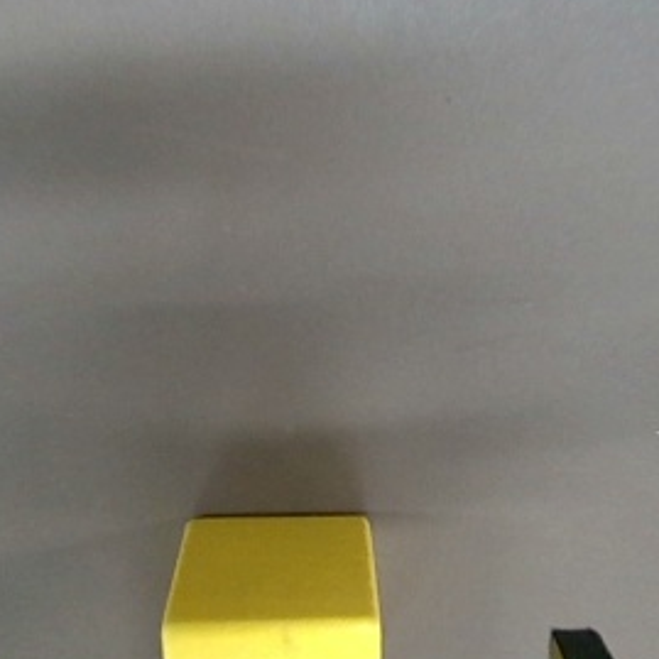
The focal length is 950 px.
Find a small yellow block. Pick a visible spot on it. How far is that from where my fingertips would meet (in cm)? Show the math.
Where the fingertips would meet: at (272, 650), depth ≈ 16.4 cm
Small yellow block: at (270, 652), depth ≈ 21.0 cm
Ahead = object depth - fingertip depth = 21.0 - 16.4 = 4.6 cm
Right of the fingertips ≈ -0.3 cm
Down from the fingertips ≈ 1.7 cm
Distance = √(ahead² + right² + down²) = √(4.6² + (-0.3)² + 1.7²) = 4.9 cm
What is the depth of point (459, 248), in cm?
23.3
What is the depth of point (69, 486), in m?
0.250
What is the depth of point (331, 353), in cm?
24.1
